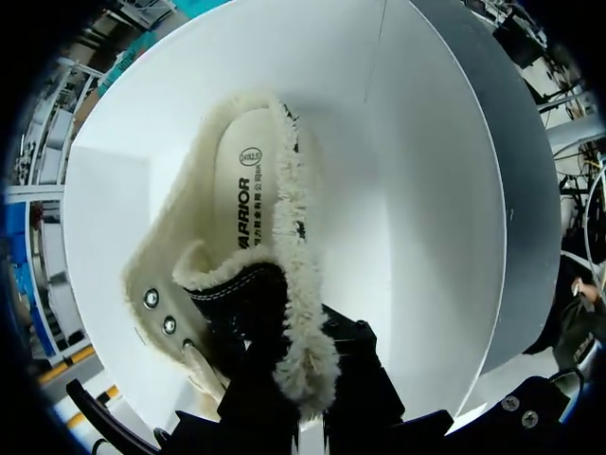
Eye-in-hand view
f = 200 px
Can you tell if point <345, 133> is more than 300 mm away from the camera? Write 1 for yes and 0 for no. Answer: 0
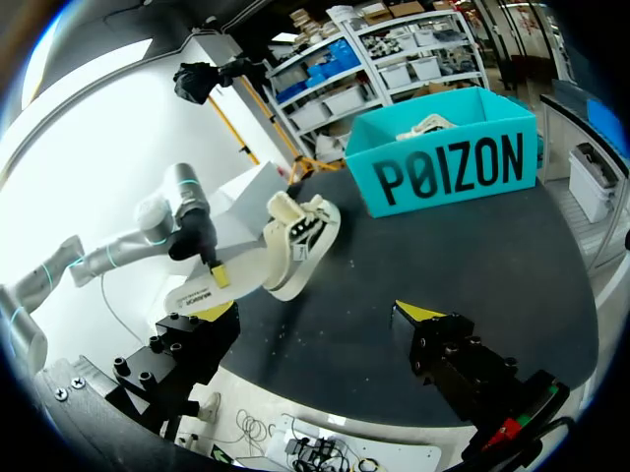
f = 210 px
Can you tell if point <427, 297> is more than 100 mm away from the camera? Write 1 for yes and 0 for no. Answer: 1
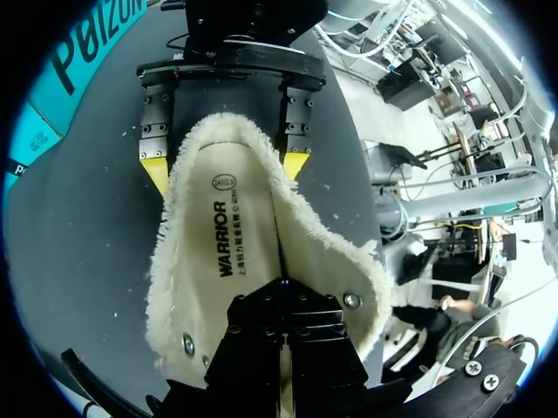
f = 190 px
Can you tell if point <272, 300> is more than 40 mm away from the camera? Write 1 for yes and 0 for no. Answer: 1
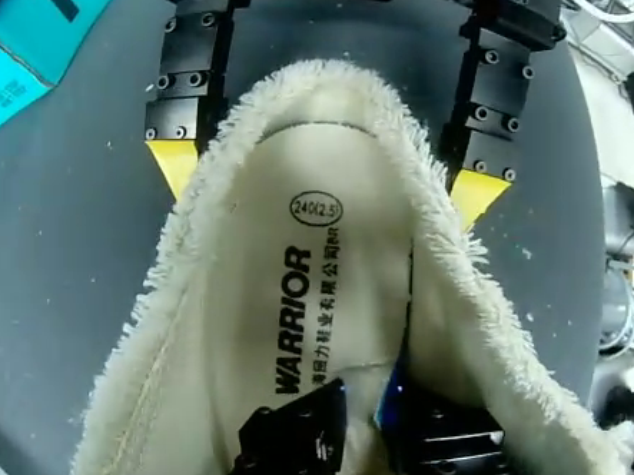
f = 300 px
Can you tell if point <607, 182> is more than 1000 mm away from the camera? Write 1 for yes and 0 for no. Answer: 0
